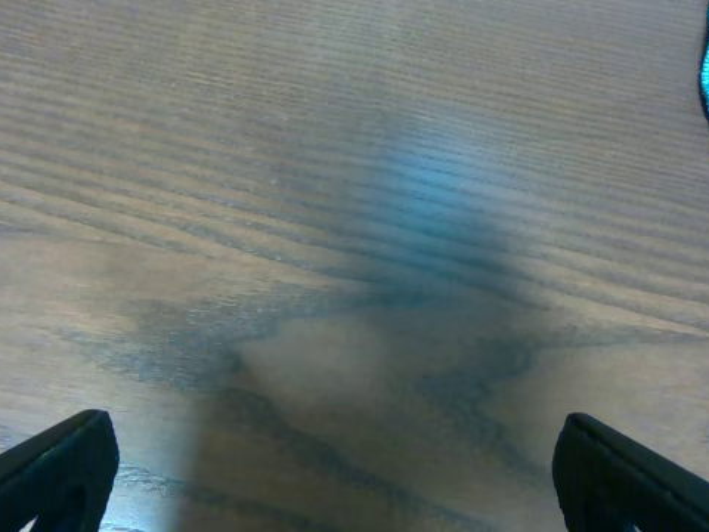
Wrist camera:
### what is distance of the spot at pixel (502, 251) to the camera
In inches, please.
7.3 inches

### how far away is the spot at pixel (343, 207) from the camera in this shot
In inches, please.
7.2 inches

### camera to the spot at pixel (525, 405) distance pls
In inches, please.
6.5 inches

